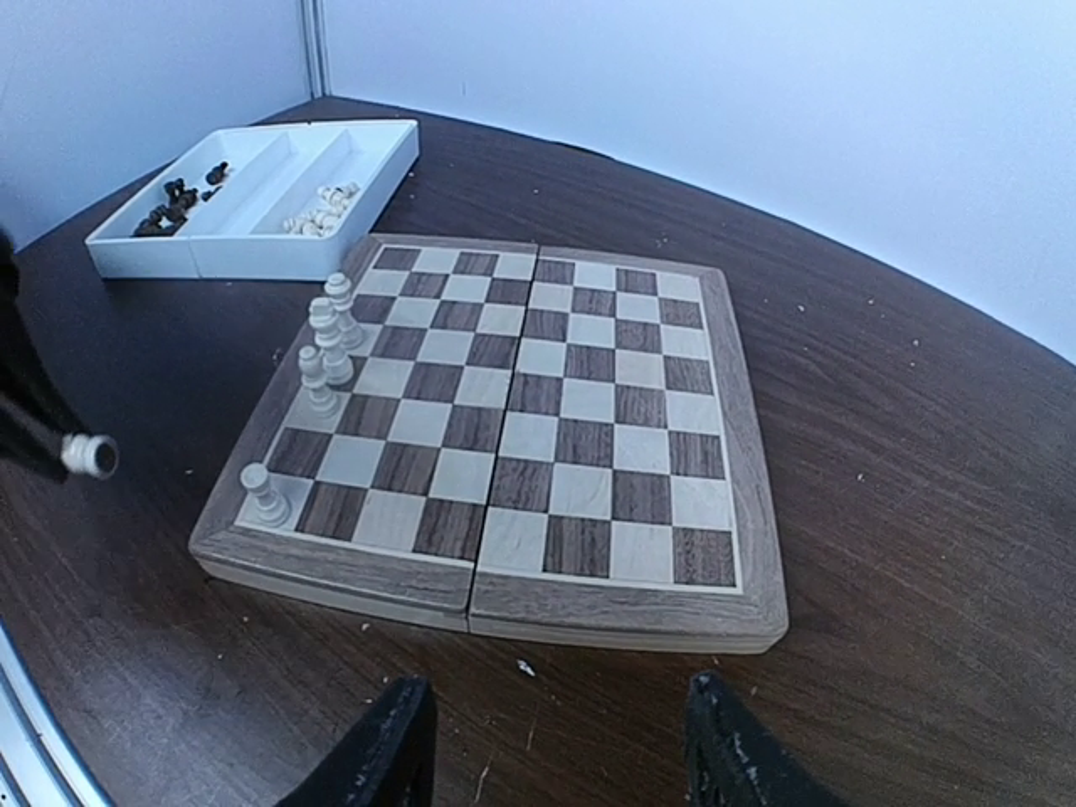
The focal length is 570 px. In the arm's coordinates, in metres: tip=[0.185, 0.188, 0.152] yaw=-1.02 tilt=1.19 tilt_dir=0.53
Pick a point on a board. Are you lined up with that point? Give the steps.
Board: pixel (535, 466)
Where the gripper would land if lowered straight down: (535, 785)
Gap right in the picture ≈ -0.001 m
Gap up in the picture ≈ 0.149 m
Picture right, in the arm's axes = (cos(yaw), sin(yaw)) = (cos(-1.02), sin(-1.02)) = (0.523, -0.852)
Picture up, in the arm's axes = (-sin(yaw), cos(yaw)) = (0.852, 0.523)
Move = gap right × picture right + gap up × picture up = -0.001 × (0.523, -0.852) + 0.149 × (0.852, 0.523) = (0.126, 0.079) m
New position = tip + move = (0.185, 0.188) + (0.126, 0.079) = (0.311, 0.267) m
Distance to move = √(0.126² + 0.079²) = 0.149 m
Lined up (within 0.02 m)? 0.149 ≥ 0.02, so no
